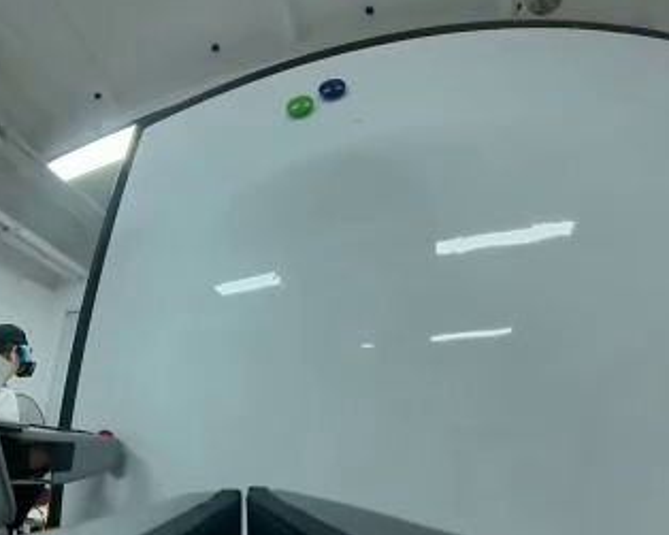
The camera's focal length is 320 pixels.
* **depth at the green magnet located at column 301, row 111 (centimetres):** 34.1
* **proximity winner the surface at column 337, row 73 vs the surface at column 94, row 190:** surface at column 337, row 73
* **the surface at column 148, row 265 observed depth (centimetres):** 28.5
* **3D distance between the green magnet located at column 301, row 111 and the surface at column 327, row 101 (centimetres):** 3.1
* **distant one of the surface at column 173, row 378, the surface at column 327, row 101:** surface at column 327, row 101
* **farther object (the surface at column 478, row 256 | the surface at column 341, row 395):** surface at column 478, row 256
